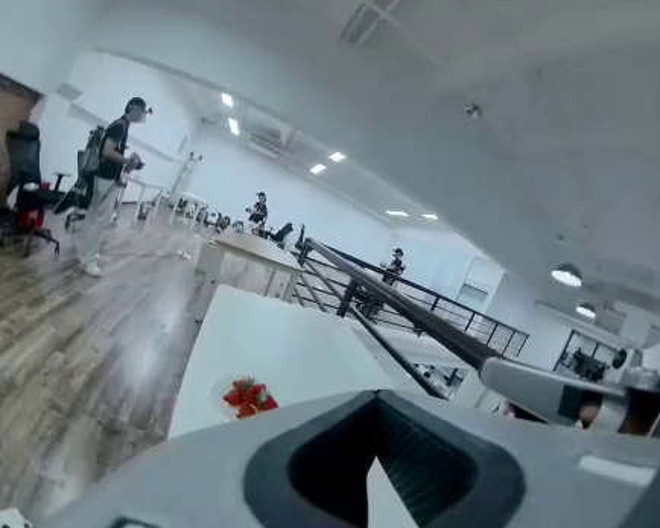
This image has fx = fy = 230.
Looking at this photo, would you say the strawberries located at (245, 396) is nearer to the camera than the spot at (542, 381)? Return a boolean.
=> False
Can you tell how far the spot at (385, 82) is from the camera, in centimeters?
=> About 237.0 cm
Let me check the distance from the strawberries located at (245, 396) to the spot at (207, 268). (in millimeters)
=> About 3016 mm
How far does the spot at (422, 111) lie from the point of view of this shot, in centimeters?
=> About 247.0 cm
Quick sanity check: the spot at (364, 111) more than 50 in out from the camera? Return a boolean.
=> True
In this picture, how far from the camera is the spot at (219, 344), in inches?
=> About 22.2 in
